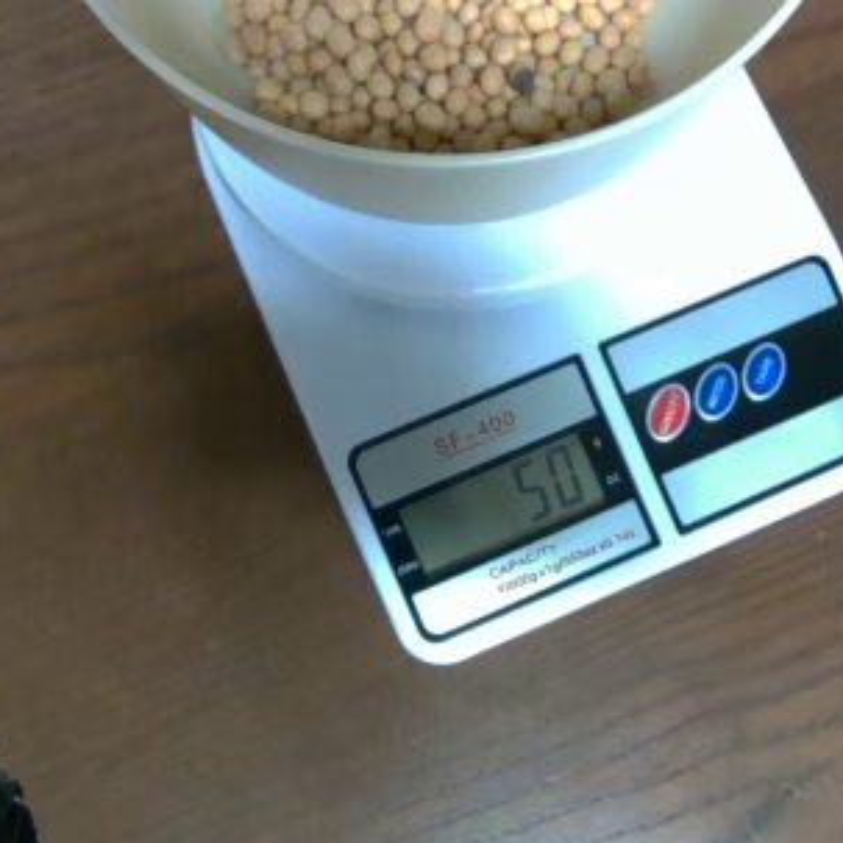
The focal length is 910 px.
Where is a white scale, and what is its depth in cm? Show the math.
Location: (596, 388)
Edges: (300, 406), (806, 187)
Size in pixels = sqrt((806 - 300)^2 + (406 - 187)^2) = 551 px
Actual size ≈ 15.1 cm
Depth = focal length * actual size / size in pixels = 910 * 15.1 / 551 = 24.9 cm
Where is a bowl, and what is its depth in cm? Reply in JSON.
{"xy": [471, 179], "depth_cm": 16.9}
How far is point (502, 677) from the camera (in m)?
0.251
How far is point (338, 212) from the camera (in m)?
0.228
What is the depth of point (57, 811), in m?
0.244
